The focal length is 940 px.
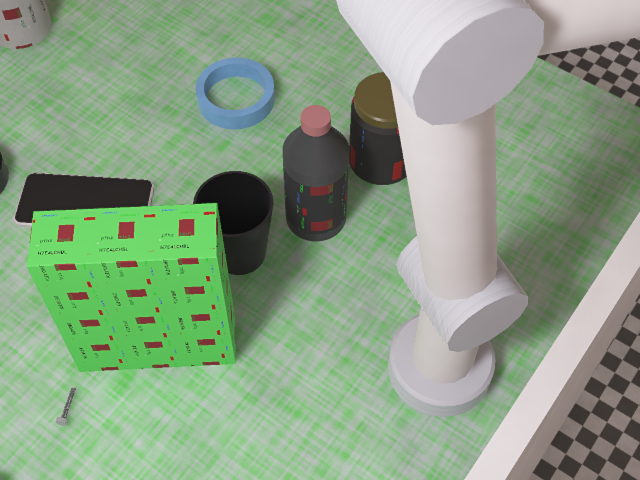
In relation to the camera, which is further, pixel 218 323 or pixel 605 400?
pixel 605 400

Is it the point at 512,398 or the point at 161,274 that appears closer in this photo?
the point at 161,274

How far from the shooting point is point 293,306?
1.019 m

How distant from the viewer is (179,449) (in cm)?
93.2

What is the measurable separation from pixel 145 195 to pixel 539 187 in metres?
0.459

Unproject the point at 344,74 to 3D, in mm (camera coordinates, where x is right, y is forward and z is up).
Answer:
(31, 1199, 210)

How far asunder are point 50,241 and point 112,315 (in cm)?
10.4

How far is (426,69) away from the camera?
1.556 feet

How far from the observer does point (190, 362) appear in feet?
3.188

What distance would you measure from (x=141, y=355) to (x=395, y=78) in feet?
1.774

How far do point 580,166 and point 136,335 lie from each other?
0.559m

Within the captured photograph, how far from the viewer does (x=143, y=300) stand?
858 mm

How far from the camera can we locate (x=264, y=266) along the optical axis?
1046 millimetres

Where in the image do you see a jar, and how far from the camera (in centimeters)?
(375,133), 102.2 centimeters

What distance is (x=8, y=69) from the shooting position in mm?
1203

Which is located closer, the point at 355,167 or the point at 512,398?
the point at 512,398

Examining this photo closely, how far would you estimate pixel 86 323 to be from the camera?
0.888 m

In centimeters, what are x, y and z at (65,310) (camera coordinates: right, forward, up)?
(-23.3, 86.5, -6.5)
